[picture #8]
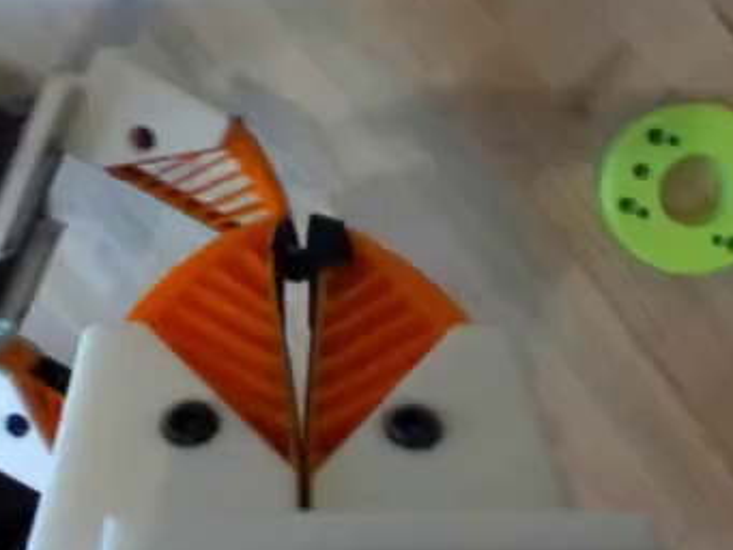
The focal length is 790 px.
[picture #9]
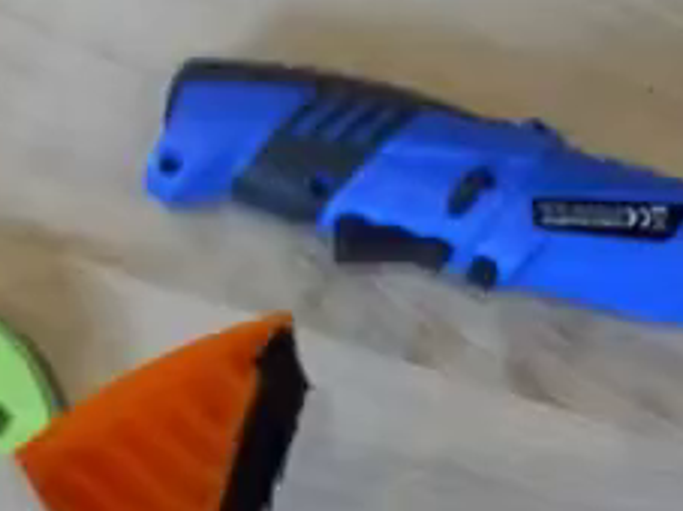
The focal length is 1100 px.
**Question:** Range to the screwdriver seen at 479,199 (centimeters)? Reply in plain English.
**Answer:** Its depth is about 31.8 cm.

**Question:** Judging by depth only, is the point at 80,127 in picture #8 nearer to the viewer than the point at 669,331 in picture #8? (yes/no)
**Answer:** Yes.

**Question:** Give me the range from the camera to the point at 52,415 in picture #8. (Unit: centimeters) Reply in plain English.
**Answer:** Roughly 30.8 cm from the viewpoint.

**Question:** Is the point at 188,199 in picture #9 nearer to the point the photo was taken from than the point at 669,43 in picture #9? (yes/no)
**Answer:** Yes.

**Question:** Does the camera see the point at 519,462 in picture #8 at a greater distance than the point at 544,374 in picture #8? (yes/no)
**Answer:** No.

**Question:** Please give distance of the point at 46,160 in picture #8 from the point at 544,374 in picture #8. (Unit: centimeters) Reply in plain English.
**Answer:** Somewhere around 31.3 cm.

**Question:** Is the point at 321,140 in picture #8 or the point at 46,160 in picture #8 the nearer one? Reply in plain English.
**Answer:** The point at 46,160 in picture #8, it seems.

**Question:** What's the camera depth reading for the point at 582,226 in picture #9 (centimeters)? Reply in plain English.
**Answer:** Somewhere near 31.7 cm.

